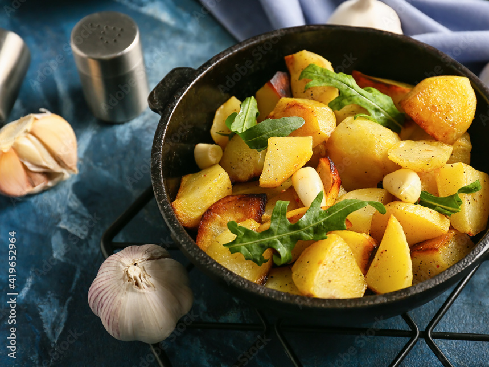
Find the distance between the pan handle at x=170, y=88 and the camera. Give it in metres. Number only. 0.44
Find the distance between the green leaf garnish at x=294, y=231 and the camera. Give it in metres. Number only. 0.38
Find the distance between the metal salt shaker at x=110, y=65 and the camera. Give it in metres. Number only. 0.52
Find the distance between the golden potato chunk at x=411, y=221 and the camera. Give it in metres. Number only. 0.39
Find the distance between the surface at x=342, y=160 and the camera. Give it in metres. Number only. 0.42
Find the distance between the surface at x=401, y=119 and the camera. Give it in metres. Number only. 0.45
